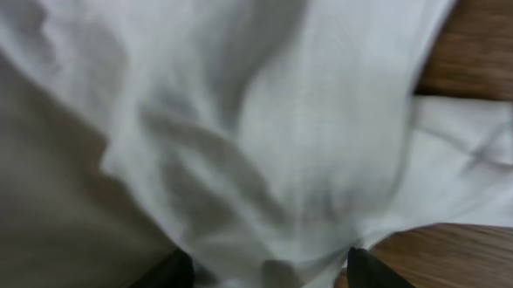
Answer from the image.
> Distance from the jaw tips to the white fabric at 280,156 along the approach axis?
0.4 in
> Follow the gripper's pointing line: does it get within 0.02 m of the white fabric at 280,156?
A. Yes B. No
B
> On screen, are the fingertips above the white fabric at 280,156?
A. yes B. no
B
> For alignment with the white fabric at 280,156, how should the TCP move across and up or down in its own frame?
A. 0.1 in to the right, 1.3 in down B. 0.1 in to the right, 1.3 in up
B
